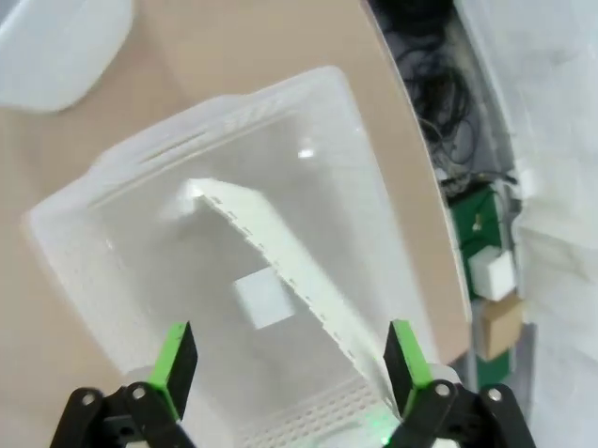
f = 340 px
Query: For my depth test, please say which of pixel (x=51, y=221) and pixel (x=406, y=150) is the farther object.
Result: Pixel (x=406, y=150).
Query: For my depth test, please say which of pixel (x=262, y=137) and pixel (x=508, y=244) is the farther object.
Result: Pixel (x=508, y=244).
Query: For my depth test, please say which of pixel (x=406, y=16) and pixel (x=300, y=19) is the farther object.
Result: Pixel (x=406, y=16).
